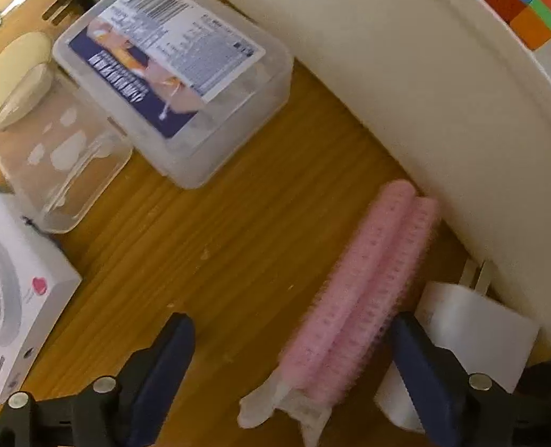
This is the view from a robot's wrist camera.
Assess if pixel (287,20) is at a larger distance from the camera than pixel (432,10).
Yes.
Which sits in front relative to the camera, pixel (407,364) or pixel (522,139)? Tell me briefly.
Going with pixel (522,139).
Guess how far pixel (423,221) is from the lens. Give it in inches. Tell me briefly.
4.4 inches from the camera.
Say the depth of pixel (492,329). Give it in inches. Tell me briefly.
Depth: 3.8 inches.
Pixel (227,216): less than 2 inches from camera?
No.
